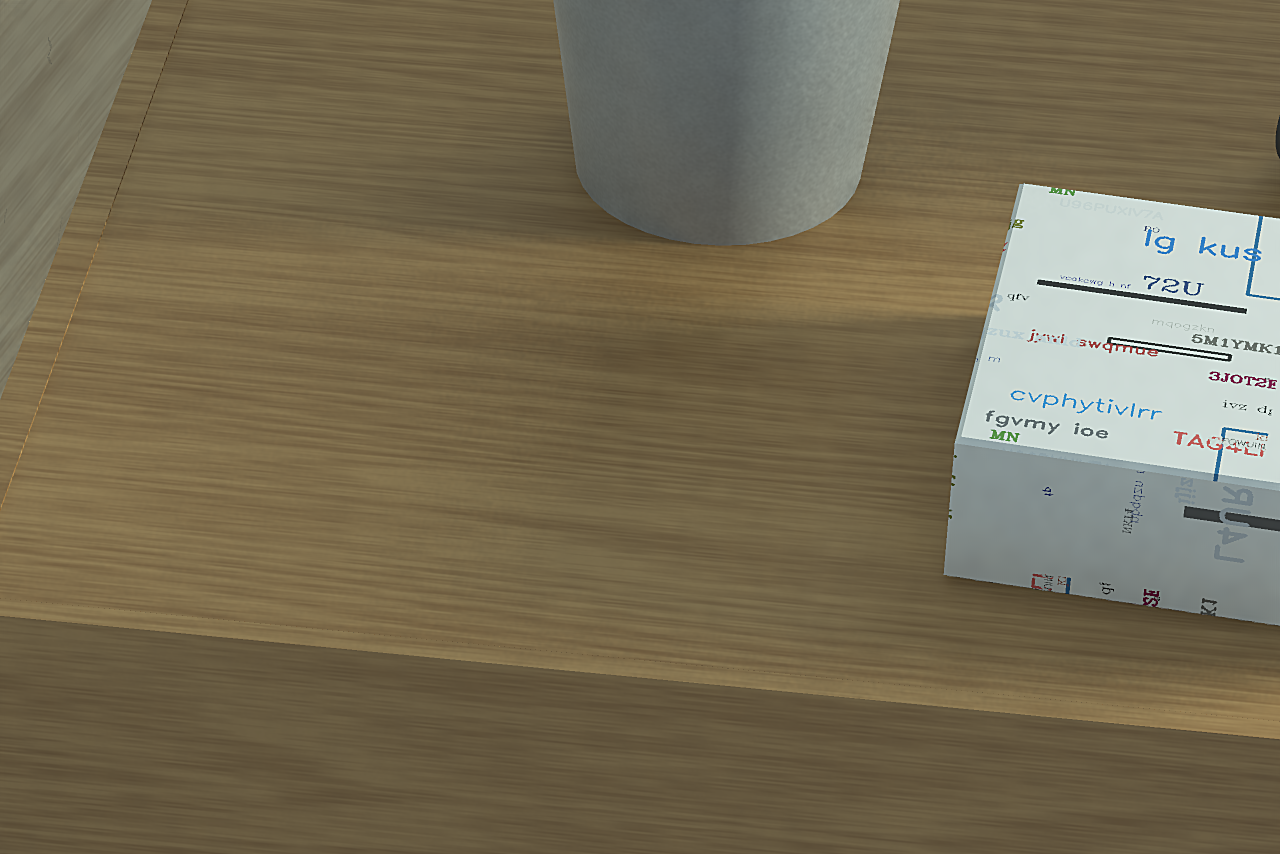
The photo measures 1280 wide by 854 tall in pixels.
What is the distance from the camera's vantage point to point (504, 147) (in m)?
0.778

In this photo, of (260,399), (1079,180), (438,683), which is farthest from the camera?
(1079,180)

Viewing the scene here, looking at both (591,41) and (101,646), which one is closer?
(101,646)

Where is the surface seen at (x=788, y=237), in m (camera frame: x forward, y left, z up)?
(0.759, -0.025, 0.032)

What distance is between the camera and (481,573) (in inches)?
27.07

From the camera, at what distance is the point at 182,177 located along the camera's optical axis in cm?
76.9

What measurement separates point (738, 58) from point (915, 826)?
131mm

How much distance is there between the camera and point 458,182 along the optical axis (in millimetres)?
769

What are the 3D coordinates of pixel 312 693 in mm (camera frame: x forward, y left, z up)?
(679, 50, -40)

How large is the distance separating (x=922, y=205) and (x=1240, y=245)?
0.237 ft

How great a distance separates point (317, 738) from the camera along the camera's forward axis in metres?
0.685

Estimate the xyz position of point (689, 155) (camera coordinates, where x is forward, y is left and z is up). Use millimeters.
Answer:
(743, -8, 45)

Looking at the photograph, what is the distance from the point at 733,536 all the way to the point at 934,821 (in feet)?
0.179

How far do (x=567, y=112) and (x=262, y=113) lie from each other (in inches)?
2.10

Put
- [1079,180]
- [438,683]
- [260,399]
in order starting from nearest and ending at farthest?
[438,683], [260,399], [1079,180]

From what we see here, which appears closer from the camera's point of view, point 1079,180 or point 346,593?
point 346,593

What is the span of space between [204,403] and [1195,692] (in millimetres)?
166

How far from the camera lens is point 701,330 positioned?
73.8 cm

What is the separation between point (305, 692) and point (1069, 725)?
0.378ft

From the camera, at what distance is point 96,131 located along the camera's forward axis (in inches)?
59.70

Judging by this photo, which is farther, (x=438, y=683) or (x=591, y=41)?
(x=591, y=41)

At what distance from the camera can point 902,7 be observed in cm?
81.6

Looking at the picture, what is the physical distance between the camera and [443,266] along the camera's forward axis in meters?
0.750
